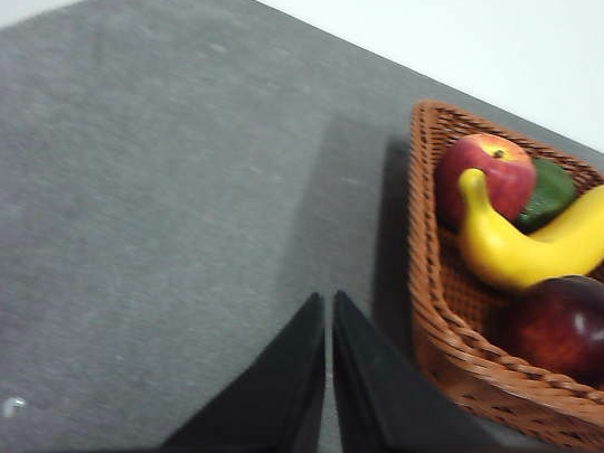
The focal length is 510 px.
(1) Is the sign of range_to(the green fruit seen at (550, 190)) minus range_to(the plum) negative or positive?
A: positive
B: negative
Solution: A
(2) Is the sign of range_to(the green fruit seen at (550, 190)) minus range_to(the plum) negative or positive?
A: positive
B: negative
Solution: A
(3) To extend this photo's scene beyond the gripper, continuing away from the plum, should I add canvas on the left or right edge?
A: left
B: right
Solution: A
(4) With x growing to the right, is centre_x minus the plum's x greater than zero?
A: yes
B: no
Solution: B
